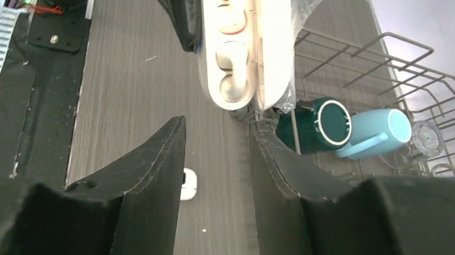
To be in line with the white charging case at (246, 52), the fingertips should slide 0.5 inches right.
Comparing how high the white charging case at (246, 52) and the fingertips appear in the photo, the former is higher.
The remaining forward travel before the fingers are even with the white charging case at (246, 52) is 0.9 inches.
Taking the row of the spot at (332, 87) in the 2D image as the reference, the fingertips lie below it.
